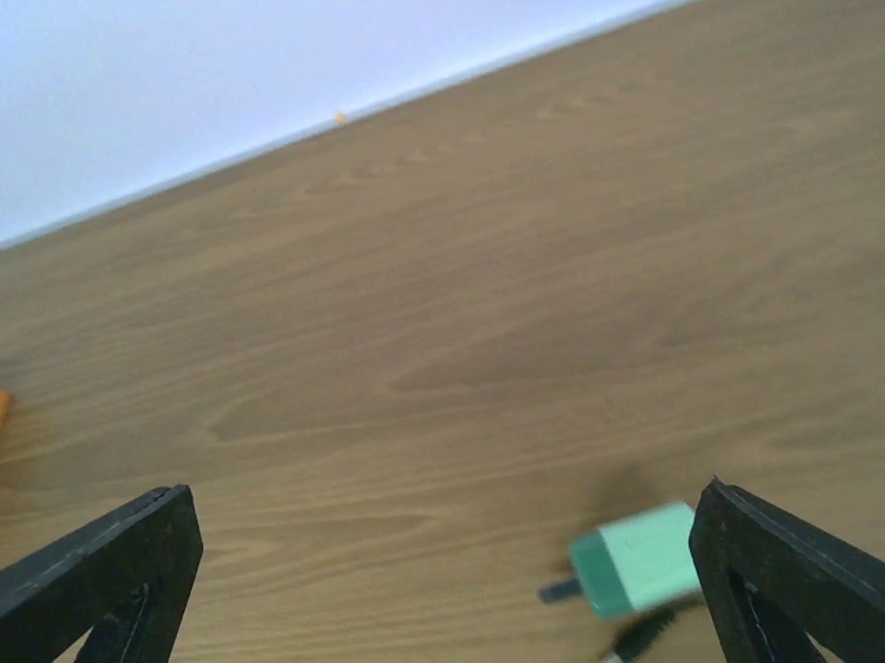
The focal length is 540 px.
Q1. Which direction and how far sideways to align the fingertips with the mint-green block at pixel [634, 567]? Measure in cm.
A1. 6 centimetres to the right.

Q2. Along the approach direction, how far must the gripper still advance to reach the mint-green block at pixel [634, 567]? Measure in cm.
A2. 5 centimetres.

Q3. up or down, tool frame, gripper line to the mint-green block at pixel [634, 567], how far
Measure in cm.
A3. 8 centimetres down.

